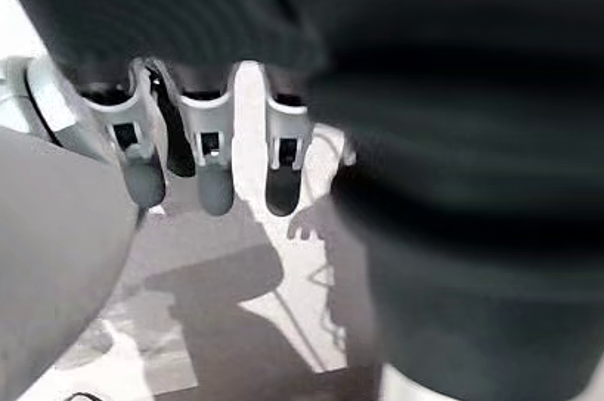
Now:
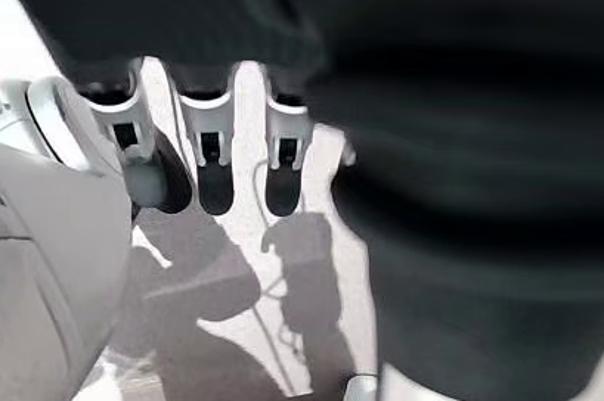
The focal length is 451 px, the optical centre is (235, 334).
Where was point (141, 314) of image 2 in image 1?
[167, 286]
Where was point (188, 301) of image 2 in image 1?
[215, 271]
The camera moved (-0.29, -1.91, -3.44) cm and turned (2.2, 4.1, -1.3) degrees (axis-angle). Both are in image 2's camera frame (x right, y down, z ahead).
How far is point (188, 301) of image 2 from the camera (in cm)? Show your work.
Match in image 1: (215, 271)
Lens distortion: small
With the camera's turn undone = (215, 271) rotated by (-2.2, -4.1, 1.3) degrees = (184, 287)
Shift in y = 287 − 301 = -14 px
Pixels from centre = 287 − 334 = -47 px
Depth = (focal length × move down − pixels from centre × move ahead) ÷ shift = (451 × (-1.91) − (-47) × (-3.44)) ÷ (-14) = (-861.41 − 161.68) ÷ (-14) = -1023.09 ÷ (-14) = 73.1 cm
